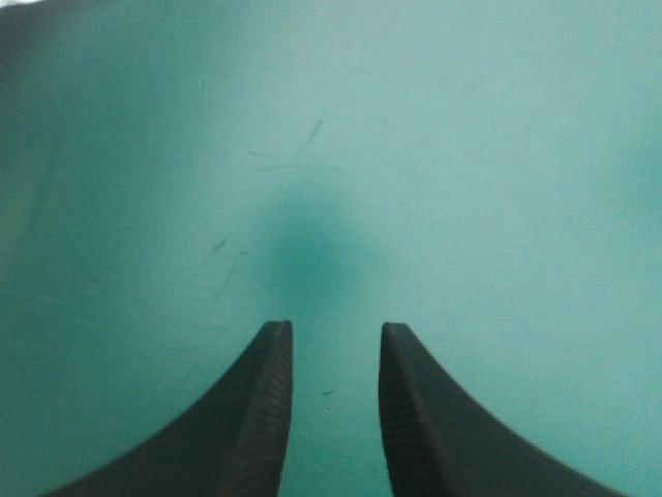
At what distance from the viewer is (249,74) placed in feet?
0.908

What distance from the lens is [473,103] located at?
0.933 feet

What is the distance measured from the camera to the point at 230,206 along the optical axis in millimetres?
278

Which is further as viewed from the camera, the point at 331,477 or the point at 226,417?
the point at 331,477

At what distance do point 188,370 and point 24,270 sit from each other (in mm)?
101

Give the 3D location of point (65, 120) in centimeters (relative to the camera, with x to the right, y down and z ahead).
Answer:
(-13.9, -5.5, 27.2)

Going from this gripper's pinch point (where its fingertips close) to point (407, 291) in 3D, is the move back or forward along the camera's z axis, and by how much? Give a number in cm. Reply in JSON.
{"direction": "forward", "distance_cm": 16.4}

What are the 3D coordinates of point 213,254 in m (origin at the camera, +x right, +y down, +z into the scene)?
(-0.063, 0.016, 0.279)

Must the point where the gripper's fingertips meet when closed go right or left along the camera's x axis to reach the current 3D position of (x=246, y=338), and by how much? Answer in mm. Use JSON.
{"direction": "left", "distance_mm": 47}

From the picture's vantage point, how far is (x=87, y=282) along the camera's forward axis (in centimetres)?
27.5

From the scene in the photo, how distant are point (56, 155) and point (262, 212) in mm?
112

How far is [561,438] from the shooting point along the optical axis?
0.966ft

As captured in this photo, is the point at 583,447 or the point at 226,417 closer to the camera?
the point at 226,417

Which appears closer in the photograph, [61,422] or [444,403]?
[444,403]

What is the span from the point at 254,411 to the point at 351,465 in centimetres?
23.4

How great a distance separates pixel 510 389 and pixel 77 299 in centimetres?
24.4

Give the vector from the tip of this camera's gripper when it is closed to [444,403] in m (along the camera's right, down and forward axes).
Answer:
(0.017, -0.003, -0.039)

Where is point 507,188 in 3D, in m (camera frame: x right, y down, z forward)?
(0.099, -0.020, 0.287)

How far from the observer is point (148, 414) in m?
0.279

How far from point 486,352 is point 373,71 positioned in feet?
0.552

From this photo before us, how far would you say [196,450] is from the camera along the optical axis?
69mm

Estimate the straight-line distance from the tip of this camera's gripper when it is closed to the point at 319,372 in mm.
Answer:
170

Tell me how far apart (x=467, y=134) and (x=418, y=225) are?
57 millimetres

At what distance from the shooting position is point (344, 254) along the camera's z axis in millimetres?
283

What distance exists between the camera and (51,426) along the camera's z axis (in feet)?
0.905
